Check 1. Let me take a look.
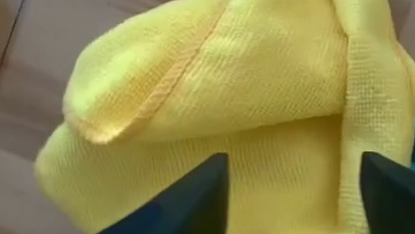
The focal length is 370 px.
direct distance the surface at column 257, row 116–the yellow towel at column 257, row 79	1.4 centimeters
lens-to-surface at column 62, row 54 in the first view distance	24.1 centimeters
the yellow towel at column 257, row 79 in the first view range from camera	13.7 centimeters
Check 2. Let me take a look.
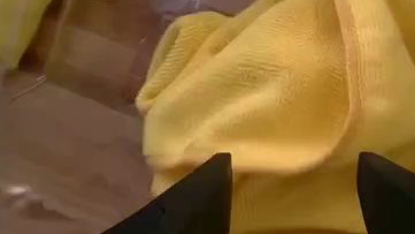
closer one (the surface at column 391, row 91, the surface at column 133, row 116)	the surface at column 391, row 91
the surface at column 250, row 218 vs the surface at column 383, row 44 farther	the surface at column 250, row 218
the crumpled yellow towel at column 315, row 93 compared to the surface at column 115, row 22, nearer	the crumpled yellow towel at column 315, row 93
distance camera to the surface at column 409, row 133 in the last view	14.5 centimeters
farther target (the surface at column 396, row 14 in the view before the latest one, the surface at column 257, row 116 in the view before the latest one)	the surface at column 396, row 14 in the view before the latest one
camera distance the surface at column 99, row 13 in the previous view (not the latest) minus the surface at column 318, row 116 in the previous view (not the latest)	8.5 centimeters
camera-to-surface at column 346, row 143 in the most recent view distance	13.7 centimeters
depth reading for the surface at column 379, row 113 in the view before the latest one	14.0 centimeters
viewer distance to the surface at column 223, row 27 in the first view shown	14.0 centimeters
